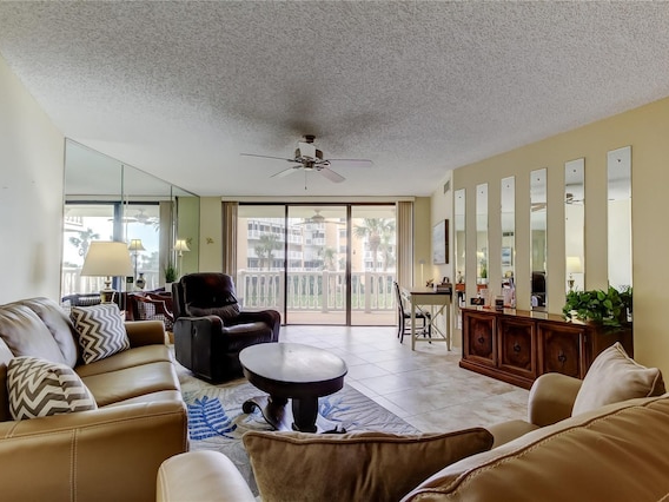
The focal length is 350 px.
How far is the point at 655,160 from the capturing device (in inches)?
101

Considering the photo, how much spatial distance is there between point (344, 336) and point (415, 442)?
4.89m

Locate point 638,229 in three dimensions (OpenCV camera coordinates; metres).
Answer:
(2.39, -0.17, 2.64)

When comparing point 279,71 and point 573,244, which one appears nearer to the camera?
point 279,71

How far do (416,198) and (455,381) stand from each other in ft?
12.0

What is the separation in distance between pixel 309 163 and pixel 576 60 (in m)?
2.05

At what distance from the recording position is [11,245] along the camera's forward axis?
239cm

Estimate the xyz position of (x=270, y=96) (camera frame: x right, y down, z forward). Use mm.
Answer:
(-450, -1100, 2515)

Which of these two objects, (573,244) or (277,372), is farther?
(573,244)

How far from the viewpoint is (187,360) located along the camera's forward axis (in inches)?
140

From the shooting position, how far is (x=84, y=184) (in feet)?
12.4

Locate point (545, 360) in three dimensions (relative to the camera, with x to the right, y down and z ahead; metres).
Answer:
(1.87, 0.96, 3.01)

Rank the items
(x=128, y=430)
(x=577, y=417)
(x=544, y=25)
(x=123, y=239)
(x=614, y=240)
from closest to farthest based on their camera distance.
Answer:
1. (x=577, y=417)
2. (x=128, y=430)
3. (x=544, y=25)
4. (x=614, y=240)
5. (x=123, y=239)

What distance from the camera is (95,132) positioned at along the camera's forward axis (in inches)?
132

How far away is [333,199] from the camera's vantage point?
6320 mm

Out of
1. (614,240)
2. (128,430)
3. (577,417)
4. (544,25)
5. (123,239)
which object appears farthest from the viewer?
(123,239)

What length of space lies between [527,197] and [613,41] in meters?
1.94

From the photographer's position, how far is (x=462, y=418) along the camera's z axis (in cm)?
252

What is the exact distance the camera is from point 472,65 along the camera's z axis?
2.05 meters

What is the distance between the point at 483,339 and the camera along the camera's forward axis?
11.8 ft

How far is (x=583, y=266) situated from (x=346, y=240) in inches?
151

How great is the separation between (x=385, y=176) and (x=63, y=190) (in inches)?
140

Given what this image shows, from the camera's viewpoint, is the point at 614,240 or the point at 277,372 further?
the point at 614,240
